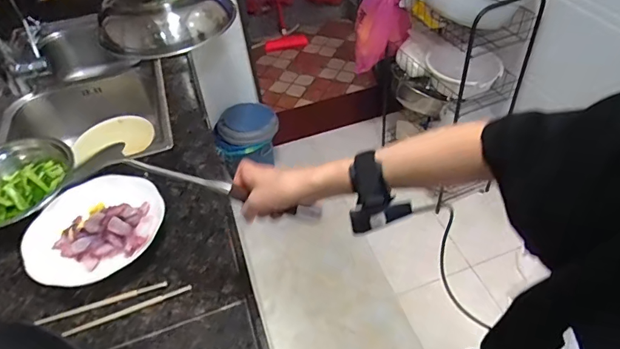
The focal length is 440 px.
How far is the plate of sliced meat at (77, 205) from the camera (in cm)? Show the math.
Edge pixels: (24, 270), (159, 192)
Actual span ≈ 25.1 cm
Span in the image = √((159 − 24)² + (270 − 192)²) = 156 px
Depth = focal length × actual span ÷ span in the image = 440 × 25.1 ÷ 156 = 70.8 cm
